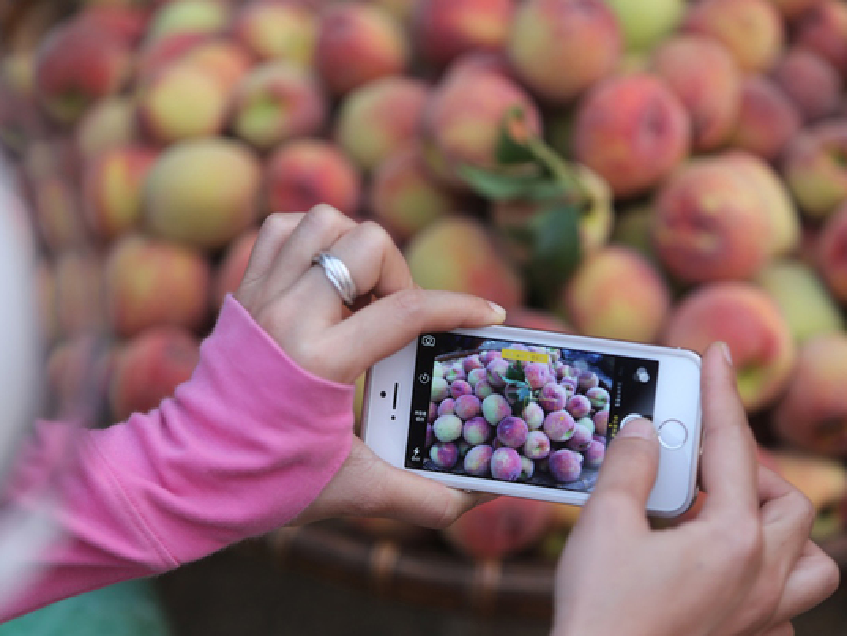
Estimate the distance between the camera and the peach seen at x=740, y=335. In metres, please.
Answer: 0.562m
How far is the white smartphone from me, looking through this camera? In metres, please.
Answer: 0.402m
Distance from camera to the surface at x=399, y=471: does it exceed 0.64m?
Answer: no
